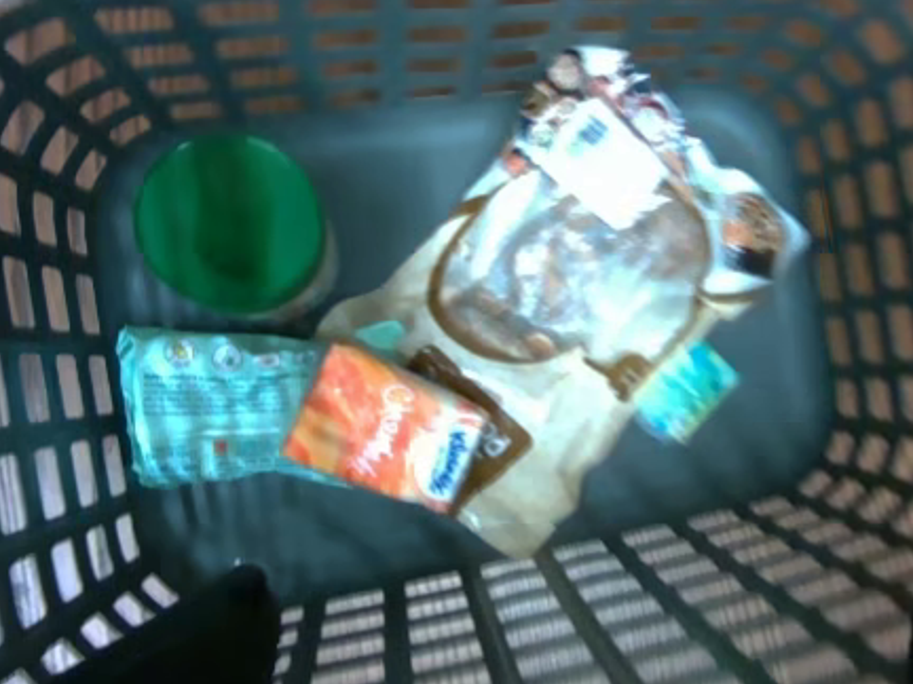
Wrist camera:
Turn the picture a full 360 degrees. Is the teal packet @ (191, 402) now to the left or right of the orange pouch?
left
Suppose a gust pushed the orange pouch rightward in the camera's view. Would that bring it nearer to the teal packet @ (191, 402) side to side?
no
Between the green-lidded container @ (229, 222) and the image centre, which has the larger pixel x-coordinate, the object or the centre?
the centre
